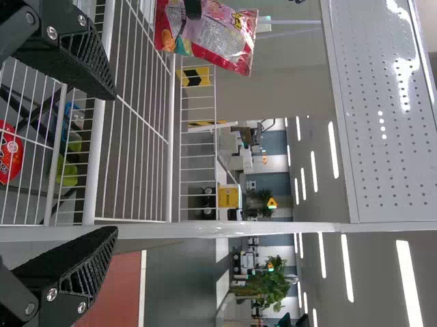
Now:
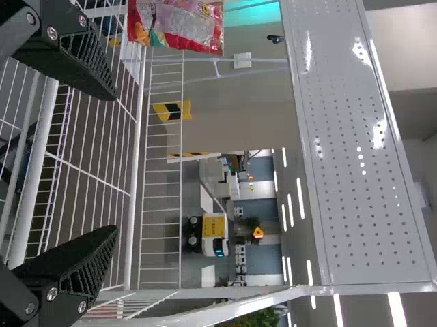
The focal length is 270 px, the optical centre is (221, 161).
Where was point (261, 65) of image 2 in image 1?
[283, 28]
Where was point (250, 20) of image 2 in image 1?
out of view
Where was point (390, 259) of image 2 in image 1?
[419, 202]
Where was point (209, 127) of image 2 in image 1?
[227, 95]
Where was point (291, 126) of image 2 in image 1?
[311, 94]
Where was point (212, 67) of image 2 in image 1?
hidden
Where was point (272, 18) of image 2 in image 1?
out of view
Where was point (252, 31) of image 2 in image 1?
out of view
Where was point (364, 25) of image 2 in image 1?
out of view
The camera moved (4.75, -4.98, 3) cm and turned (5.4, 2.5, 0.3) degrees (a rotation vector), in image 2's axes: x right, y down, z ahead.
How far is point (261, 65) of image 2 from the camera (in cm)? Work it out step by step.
Match in image 1: (283, 28)
Lens distortion: small
Without the rotation = (283, 28) rotated by (-5.4, -2.5, -0.3) degrees = (268, 59)
Disparity in x = 268 - 261 = 7 px, too small to triangulate
Estimated depth ≈ 183.9 cm
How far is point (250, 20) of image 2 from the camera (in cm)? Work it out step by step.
Match in image 1: out of view, so can't triangulate
Estimated depth ≈ 197.2 cm
